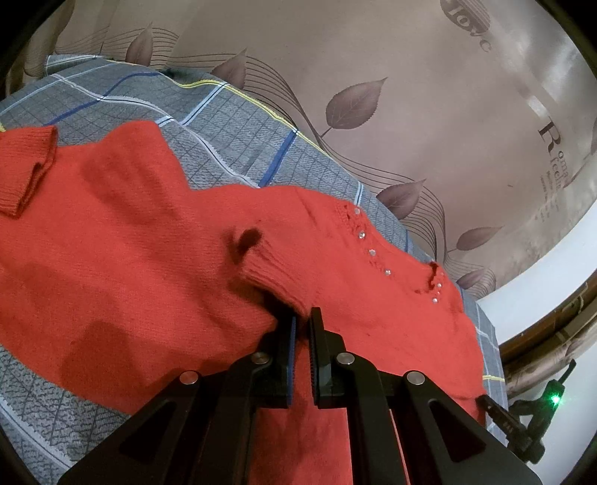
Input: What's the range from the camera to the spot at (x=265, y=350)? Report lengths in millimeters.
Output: 92 millimeters
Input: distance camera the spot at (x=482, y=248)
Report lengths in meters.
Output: 0.321 meters
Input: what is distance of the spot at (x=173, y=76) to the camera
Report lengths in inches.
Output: 8.4 inches
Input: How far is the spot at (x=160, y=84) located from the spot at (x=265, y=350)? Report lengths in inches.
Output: 12.0 inches
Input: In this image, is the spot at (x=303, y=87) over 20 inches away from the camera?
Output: no
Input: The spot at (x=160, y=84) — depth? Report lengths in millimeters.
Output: 185 millimeters
